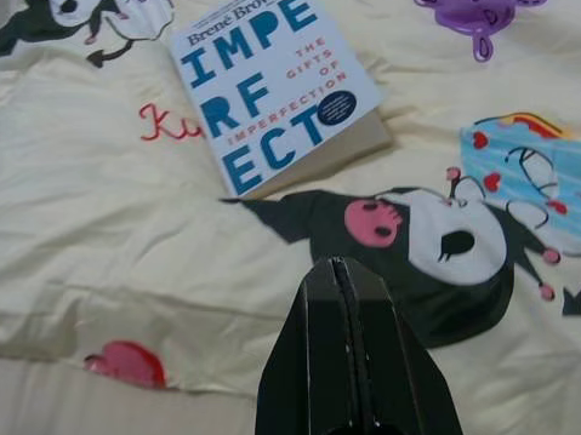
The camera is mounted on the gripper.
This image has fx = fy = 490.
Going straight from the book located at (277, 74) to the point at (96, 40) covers 17.9 centimeters.
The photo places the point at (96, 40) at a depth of 45.8 centimeters.
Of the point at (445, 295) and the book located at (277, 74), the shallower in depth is the point at (445, 295).
